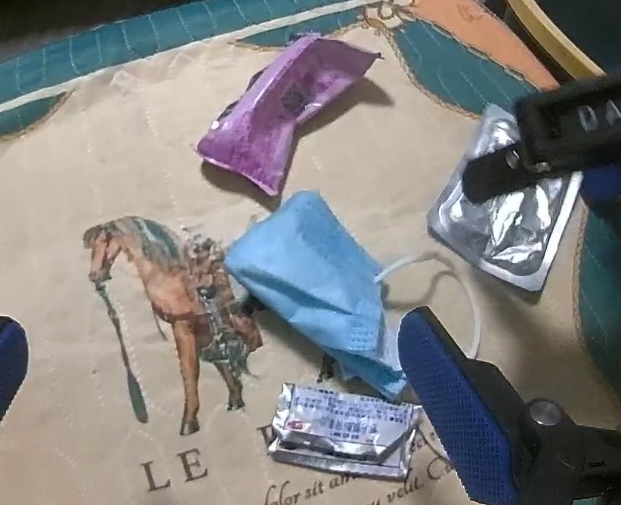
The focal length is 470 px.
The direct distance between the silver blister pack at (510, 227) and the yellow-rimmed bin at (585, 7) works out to 13.8 in.
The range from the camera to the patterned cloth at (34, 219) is 8.1 in.
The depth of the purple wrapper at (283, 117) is 9.2 in.
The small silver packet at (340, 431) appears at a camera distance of 6.8 in.
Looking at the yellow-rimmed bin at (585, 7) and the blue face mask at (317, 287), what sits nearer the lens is the blue face mask.
